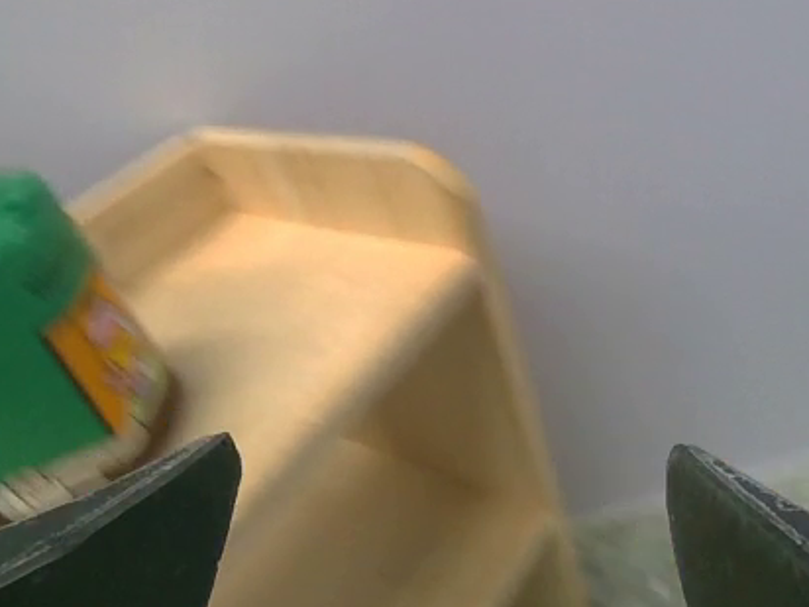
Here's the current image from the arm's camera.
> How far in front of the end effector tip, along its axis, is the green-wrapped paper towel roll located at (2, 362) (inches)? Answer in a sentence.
Ignoring sideways offset, the green-wrapped paper towel roll located at (2, 362) is ahead of the fingertips along the approach axis by 3.3 inches.
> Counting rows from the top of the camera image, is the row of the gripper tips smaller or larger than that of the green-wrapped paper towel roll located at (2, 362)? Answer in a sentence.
The row number is larger for the gripper tips.
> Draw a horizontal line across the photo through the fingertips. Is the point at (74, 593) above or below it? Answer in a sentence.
In the photo, the point at (74, 593) is below the fingertips.
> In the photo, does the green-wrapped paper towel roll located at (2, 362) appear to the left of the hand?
yes
